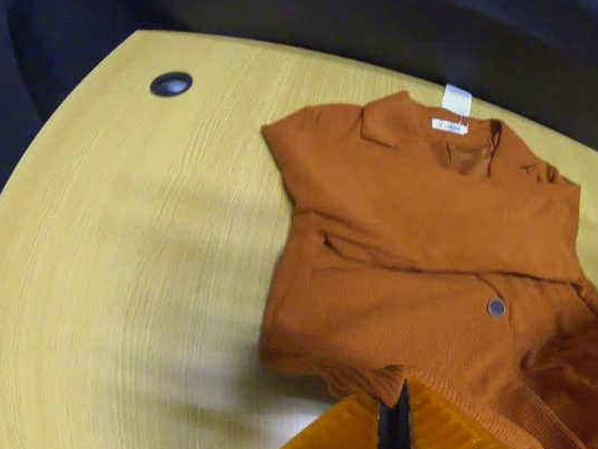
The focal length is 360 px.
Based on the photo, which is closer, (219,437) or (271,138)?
(219,437)

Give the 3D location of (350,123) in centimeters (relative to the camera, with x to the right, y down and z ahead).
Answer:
(5.8, -14.2, 42.1)

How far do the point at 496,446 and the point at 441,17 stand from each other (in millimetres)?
452

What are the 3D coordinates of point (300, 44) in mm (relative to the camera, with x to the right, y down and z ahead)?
(-16, -293, 457)

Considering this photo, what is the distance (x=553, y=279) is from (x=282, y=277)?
12.80 inches

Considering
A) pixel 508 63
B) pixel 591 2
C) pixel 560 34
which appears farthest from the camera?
pixel 508 63

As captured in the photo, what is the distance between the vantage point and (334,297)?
31.6 centimetres

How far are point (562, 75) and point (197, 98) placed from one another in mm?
491

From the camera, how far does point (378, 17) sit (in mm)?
361

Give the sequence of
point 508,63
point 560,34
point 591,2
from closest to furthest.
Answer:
1. point 591,2
2. point 560,34
3. point 508,63

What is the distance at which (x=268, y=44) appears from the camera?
1.586ft

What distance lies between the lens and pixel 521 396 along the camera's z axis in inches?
9.81

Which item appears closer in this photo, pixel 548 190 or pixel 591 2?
pixel 591 2

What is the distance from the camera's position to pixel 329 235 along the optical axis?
1.130 feet

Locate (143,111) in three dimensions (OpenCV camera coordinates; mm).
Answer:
(-202, -156, 392)

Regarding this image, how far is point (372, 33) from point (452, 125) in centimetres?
18.6

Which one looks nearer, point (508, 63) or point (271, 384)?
point (271, 384)

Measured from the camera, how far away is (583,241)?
39.6cm

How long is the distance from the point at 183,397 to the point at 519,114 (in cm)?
63.8

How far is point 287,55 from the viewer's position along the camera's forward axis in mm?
468

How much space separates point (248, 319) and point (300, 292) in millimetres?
55

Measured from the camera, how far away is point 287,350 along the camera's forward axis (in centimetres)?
28.4

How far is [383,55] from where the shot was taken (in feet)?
1.44
